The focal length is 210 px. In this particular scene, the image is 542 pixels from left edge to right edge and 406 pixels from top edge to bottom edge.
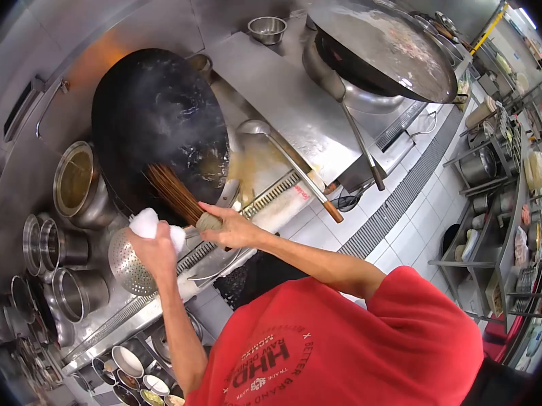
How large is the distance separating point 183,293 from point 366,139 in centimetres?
85.7

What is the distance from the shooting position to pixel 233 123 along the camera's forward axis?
0.709m

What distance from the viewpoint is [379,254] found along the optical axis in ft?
4.660

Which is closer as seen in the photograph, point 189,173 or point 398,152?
point 189,173

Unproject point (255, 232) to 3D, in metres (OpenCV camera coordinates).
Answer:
(-0.028, 0.055, 0.382)

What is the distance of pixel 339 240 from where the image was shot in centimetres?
142.8

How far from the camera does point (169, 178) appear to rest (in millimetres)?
448

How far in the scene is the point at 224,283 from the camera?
1328mm

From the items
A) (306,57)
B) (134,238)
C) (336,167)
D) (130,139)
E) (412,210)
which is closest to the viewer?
(134,238)

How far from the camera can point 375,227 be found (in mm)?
1449

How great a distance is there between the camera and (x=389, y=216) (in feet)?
4.823

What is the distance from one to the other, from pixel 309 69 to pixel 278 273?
32.90 inches

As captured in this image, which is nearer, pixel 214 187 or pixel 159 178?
pixel 159 178

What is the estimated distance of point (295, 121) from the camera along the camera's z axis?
2.393 ft

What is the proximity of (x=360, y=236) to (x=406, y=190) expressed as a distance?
61.2cm

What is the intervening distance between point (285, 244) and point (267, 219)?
0.955ft

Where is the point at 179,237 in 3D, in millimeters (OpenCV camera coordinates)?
(-163, 62, 342)

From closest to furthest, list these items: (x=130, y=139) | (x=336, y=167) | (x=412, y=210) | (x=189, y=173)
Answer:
(x=130, y=139)
(x=189, y=173)
(x=336, y=167)
(x=412, y=210)

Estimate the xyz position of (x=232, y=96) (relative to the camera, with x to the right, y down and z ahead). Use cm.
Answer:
(-14.8, -41.8, 72.9)

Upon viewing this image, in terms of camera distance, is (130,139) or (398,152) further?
(398,152)

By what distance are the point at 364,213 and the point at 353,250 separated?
286 mm

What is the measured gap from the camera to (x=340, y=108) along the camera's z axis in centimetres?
74.8

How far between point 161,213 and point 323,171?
520 millimetres
